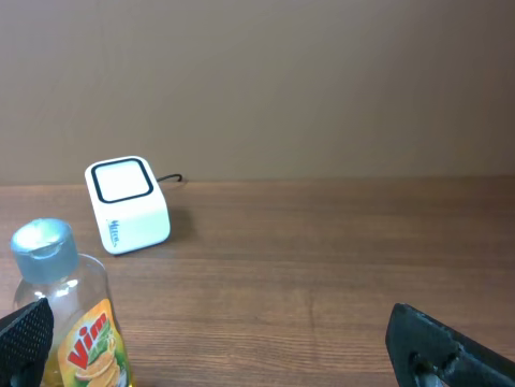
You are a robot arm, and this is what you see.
* **the bottle lateral offset from the fingertips:** 8.5cm to the left.
* **end effector advance needed to reach the bottle:** 8.2cm.
